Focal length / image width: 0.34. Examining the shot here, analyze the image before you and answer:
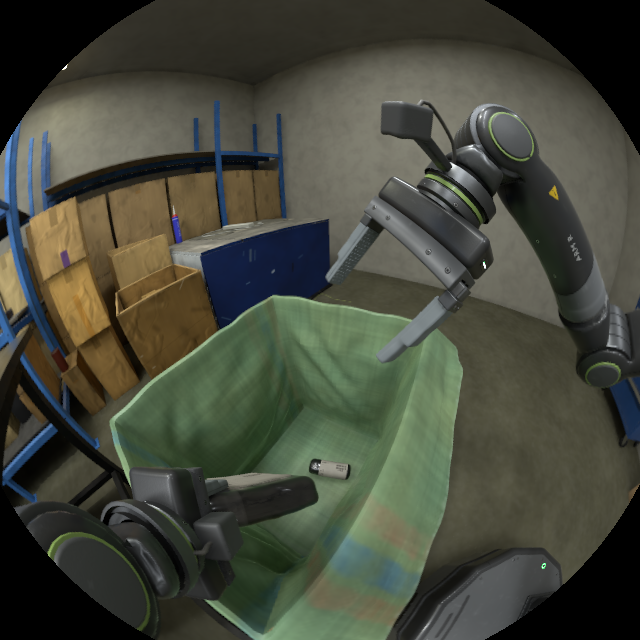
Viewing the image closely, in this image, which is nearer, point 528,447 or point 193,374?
point 193,374

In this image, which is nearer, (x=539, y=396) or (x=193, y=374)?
(x=193, y=374)

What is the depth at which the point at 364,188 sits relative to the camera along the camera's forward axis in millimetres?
2042

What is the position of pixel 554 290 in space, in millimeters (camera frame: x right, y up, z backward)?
(248, 31, -130)

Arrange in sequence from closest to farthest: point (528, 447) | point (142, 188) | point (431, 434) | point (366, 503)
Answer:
point (366, 503) < point (431, 434) < point (528, 447) < point (142, 188)

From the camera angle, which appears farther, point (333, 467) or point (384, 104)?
point (333, 467)

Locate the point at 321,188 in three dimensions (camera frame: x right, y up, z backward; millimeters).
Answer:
(18, 1598, -2304)

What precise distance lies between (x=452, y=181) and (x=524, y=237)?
2333 mm

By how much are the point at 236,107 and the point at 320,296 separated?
9.924 feet

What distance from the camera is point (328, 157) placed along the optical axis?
2.04 meters

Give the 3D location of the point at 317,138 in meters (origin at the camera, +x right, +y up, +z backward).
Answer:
(-0.030, 2.175, -1.961)

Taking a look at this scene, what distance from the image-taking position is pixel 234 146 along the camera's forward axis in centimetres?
215.5

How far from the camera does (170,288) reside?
2.706 ft

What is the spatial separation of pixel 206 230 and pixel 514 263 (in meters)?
3.15

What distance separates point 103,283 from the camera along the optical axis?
3.703 feet

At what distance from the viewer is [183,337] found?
94.6 cm

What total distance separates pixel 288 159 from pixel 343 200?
3.304 feet

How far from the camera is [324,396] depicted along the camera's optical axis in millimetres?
777

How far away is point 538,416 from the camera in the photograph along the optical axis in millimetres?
686

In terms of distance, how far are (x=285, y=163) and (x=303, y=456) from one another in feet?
10.22

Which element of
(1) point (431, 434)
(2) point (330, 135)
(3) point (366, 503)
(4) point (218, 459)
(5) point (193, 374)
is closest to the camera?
(3) point (366, 503)

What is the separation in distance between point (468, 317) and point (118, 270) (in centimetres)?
261.8

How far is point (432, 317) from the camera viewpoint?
0.483 ft
